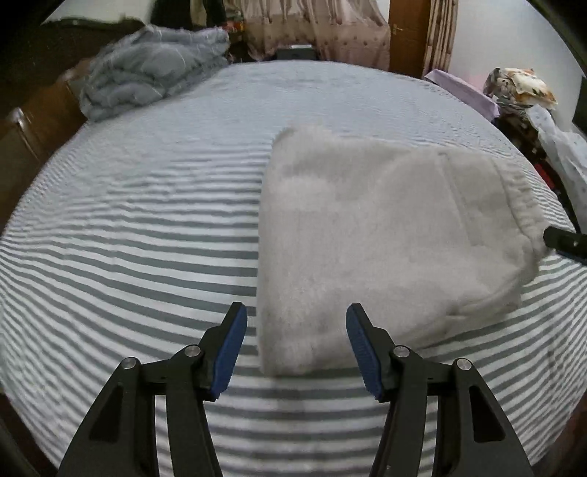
range to the spot at pixel (x=254, y=272): 0.188m.
depth reading for the spot at pixel (x=386, y=226): 0.152m.
depth excess of the spot at pixel (x=147, y=132) over the spot at pixel (x=412, y=269): 0.254m.
d(the spot at pixel (x=197, y=141), the spot at pixel (x=412, y=269)): 0.365m.
Euclidean the spot at pixel (x=386, y=226)–the spot at pixel (x=194, y=178): 0.238m.
